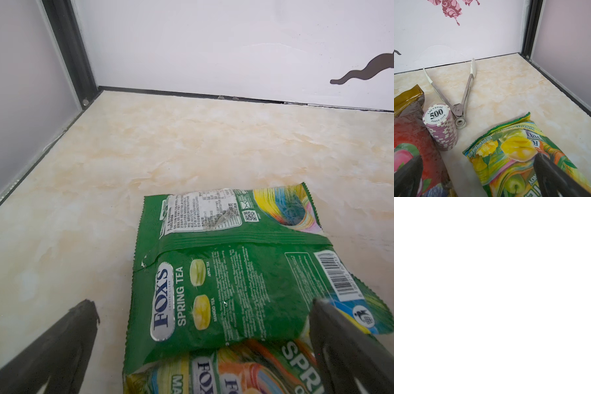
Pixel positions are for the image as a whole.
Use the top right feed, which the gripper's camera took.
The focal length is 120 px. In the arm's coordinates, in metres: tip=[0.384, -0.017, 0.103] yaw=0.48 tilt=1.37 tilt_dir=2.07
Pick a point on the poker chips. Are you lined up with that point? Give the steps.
Poker chips: at (440, 128)
Where the gripper would land if lowered straight down: (481, 187)
Error right in the picture: about -0.052 m
Error up in the picture: about 0.055 m
Picture right, in the arm's axes = (cos(yaw), sin(yaw)) = (cos(0.48), sin(0.48)) = (0.887, 0.462)
Picture up, in the arm's axes = (-sin(yaw), cos(yaw)) = (-0.462, 0.887)
Move = error right * picture right + error up * picture up = -0.052 * (0.887, 0.462) + 0.055 * (-0.462, 0.887) = (-0.072, 0.025) m
Goal = tip + move = (0.384, -0.017) + (-0.072, 0.025) = (0.312, 0.008) m
Distance to move = sqrt((-0.072)^2 + 0.025^2) = 0.076 m
Lined up (within 0.02 m)? 0.076 >= 0.02, so no
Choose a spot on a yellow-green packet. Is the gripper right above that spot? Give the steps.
Yellow-green packet: at (519, 157)
Where the gripper would land if lowered straight down: (481, 187)
Error right in the picture: about 0.048 m
Error up in the picture: about 0.022 m
Picture right, in the arm's axes = (cos(yaw), sin(yaw)) = (cos(0.48), sin(0.48)) = (0.887, 0.462)
Picture up, in the arm's axes = (-sin(yaw), cos(yaw)) = (-0.462, 0.887)
Move = error right * picture right + error up * picture up = 0.048 * (0.887, 0.462) + 0.022 * (-0.462, 0.887) = (0.032, 0.042) m
Goal = tip + move = (0.384, -0.017) + (0.032, 0.042) = (0.416, 0.025) m
Distance to move = sqrt(0.032^2 + 0.042^2) = 0.053 m
Lined up (within 0.02 m)? 0.053 >= 0.02, so no
